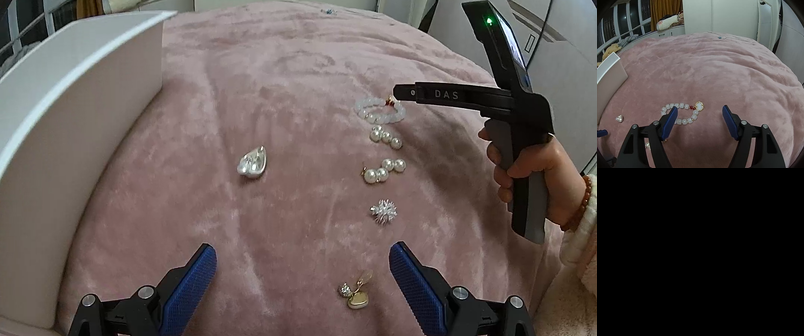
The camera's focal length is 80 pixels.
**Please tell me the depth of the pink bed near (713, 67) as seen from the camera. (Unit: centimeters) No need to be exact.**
23 centimeters

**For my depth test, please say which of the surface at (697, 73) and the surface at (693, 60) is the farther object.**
the surface at (693, 60)

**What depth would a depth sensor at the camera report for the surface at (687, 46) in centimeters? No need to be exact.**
35 centimeters

